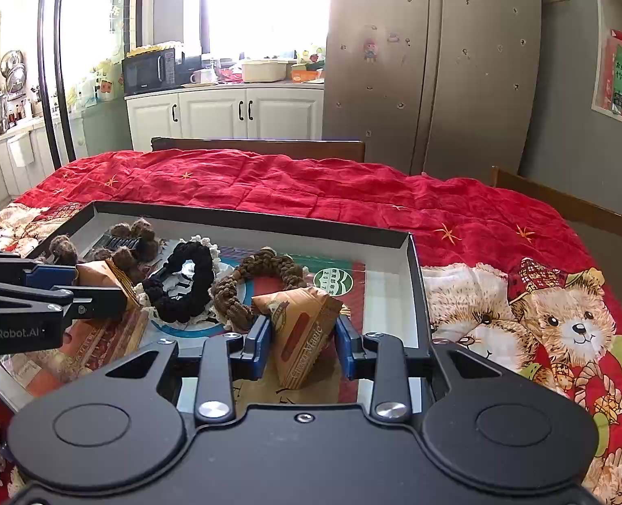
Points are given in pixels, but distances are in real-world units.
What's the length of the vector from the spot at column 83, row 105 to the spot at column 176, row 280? 208.5 centimetres
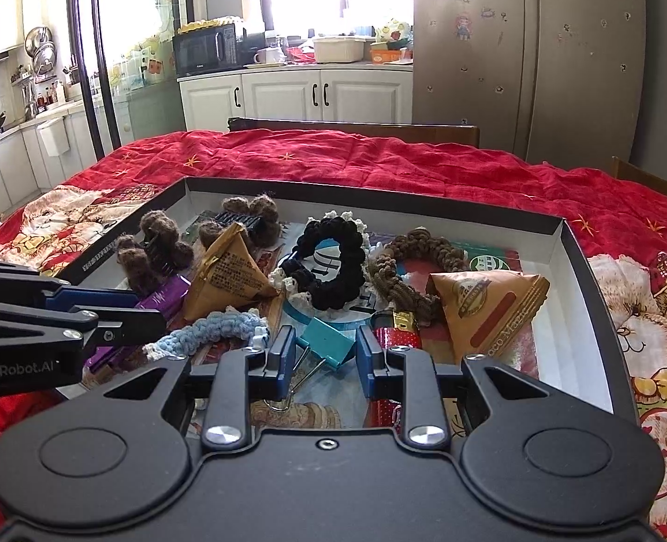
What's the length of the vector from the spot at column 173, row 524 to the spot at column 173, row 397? 3.8 centimetres
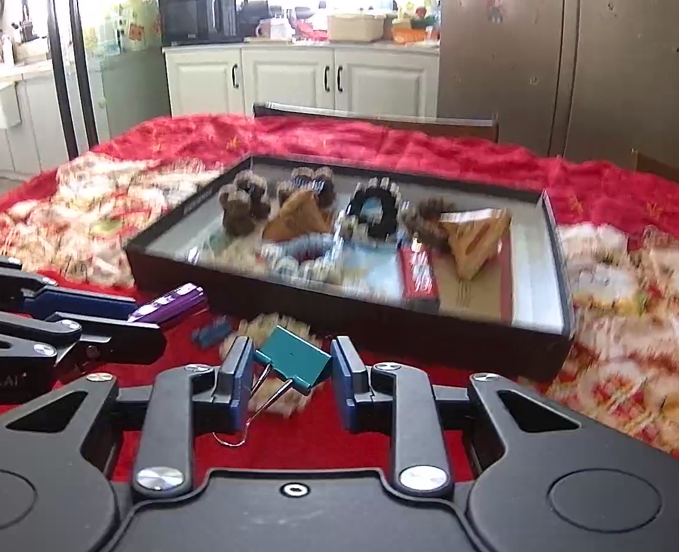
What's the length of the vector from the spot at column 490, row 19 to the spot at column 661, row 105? 63.9 centimetres
